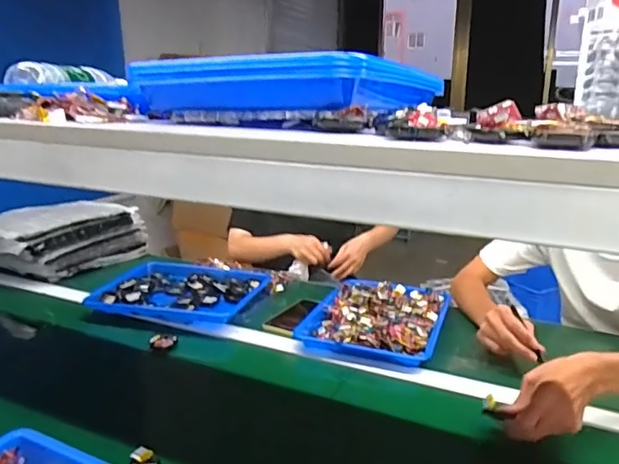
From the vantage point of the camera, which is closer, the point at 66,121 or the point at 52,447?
the point at 66,121

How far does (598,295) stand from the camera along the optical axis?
959mm

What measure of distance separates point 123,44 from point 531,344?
85.25 inches

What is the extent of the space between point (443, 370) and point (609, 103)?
0.489 metres

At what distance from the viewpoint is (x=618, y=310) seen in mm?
939

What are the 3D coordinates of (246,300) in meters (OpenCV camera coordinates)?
(-0.125, 0.138, 1.045)

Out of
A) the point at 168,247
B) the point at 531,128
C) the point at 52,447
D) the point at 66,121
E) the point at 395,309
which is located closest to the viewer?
the point at 531,128

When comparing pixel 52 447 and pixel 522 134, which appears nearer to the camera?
pixel 522 134

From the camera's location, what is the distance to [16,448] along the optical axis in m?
0.594

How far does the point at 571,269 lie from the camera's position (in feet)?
3.221

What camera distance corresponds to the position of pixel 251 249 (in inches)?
57.90

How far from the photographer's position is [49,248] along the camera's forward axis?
1.163 meters

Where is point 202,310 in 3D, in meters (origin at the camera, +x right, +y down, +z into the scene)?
(-0.201, 0.149, 0.996)

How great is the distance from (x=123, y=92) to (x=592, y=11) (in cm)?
49.3

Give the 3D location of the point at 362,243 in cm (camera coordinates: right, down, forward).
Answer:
(15.0, 3.0, 140.7)

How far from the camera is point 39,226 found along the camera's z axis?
4.145ft

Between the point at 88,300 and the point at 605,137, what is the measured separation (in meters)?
0.965

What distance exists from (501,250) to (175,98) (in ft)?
2.699

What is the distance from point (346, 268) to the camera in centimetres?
141.9

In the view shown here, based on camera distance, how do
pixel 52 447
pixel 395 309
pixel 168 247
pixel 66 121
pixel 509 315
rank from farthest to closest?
1. pixel 168 247
2. pixel 395 309
3. pixel 509 315
4. pixel 52 447
5. pixel 66 121

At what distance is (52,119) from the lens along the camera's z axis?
48.7 centimetres

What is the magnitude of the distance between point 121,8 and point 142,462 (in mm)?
2150

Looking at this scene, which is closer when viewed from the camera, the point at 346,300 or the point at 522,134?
the point at 522,134
